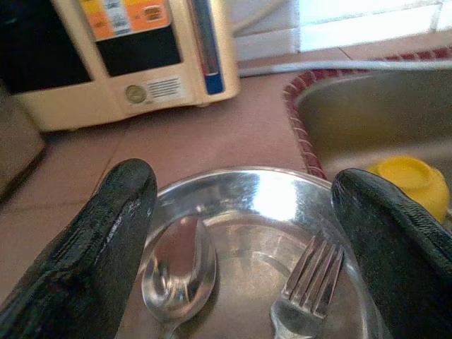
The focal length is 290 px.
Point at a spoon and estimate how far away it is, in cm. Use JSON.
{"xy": [178, 282], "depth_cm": 15.3}
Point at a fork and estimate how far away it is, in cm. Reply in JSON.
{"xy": [299, 310], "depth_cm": 14.8}
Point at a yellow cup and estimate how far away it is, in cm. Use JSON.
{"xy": [421, 181], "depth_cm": 32.8}
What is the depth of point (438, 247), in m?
0.060
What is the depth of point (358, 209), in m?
0.086
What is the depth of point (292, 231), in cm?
18.5
